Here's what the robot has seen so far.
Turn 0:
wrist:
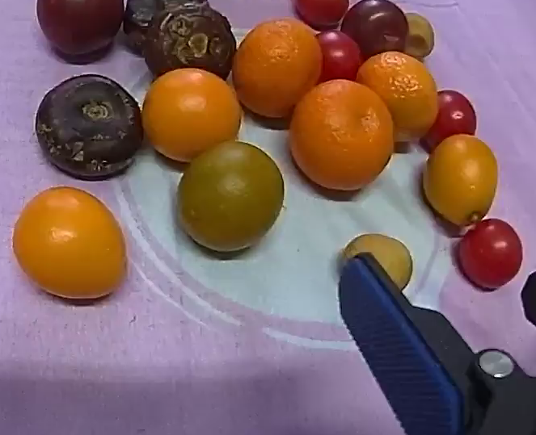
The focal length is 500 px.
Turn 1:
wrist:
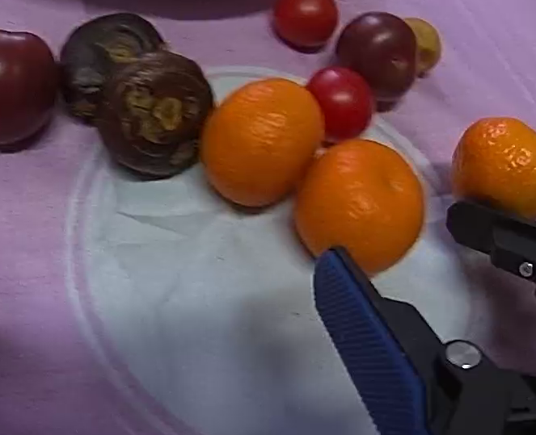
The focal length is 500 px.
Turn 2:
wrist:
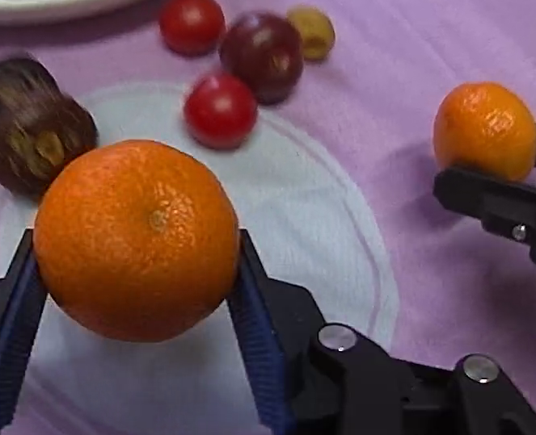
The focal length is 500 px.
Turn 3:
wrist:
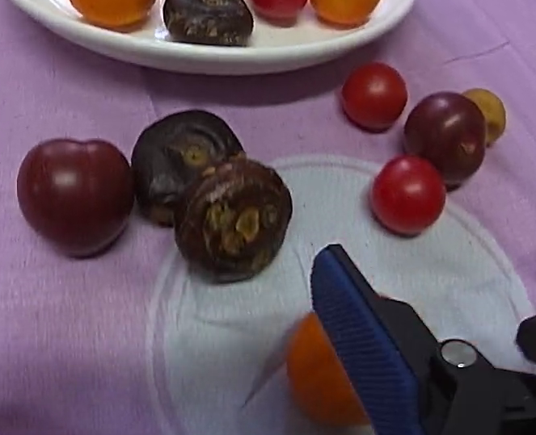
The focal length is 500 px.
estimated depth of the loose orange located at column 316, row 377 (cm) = 14.4
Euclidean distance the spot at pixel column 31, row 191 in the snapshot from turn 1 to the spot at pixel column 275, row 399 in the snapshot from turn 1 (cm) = 10.7
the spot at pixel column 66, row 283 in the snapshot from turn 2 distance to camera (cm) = 9.1
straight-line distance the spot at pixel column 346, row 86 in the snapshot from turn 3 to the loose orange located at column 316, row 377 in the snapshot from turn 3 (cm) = 13.1
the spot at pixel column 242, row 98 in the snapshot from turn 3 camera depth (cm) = 22.2
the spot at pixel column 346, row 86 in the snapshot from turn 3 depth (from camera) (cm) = 21.9
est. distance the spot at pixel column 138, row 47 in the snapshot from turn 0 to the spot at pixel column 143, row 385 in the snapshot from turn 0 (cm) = 15.2
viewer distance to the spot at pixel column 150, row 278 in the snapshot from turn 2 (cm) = 9.1
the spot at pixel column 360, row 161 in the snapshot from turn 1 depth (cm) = 15.5
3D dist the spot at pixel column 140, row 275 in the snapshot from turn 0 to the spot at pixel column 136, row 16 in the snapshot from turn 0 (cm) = 12.1
